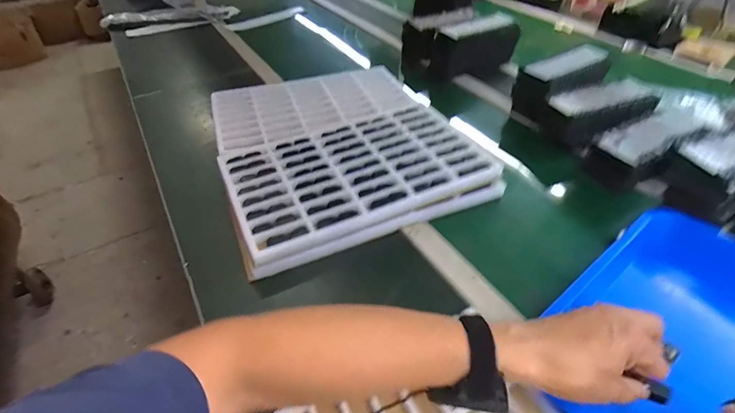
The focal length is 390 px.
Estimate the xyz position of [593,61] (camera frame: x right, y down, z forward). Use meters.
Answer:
(0.461, -0.297, 0.789)

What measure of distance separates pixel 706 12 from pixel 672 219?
3.080 ft

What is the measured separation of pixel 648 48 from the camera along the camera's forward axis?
41.24 inches

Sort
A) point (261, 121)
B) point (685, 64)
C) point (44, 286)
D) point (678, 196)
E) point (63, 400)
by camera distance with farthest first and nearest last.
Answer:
point (44, 286) → point (685, 64) → point (261, 121) → point (678, 196) → point (63, 400)

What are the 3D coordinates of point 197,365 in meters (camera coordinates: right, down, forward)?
(-0.121, 0.113, 0.275)

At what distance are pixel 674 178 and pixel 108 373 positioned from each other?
0.714m

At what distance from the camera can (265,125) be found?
2.540ft

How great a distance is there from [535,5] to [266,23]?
966 millimetres

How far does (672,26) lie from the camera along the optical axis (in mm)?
1025

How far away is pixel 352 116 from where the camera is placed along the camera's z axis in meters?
0.795

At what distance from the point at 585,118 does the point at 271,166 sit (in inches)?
21.88

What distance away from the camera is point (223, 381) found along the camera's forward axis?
0.277 meters

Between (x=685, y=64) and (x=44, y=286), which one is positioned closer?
(x=685, y=64)

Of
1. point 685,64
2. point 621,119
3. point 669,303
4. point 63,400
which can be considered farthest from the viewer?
point 685,64

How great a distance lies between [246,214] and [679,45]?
3.869ft

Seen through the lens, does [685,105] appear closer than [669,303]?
No

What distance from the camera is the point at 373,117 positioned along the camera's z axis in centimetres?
77.8

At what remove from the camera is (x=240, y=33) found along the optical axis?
1345 millimetres

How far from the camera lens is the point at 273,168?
2.124ft

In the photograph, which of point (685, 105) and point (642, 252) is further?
point (685, 105)

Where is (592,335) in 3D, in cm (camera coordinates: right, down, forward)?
(18.1, 10.4, 31.0)

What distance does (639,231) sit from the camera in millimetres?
532

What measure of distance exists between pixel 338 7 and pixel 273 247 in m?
2.162
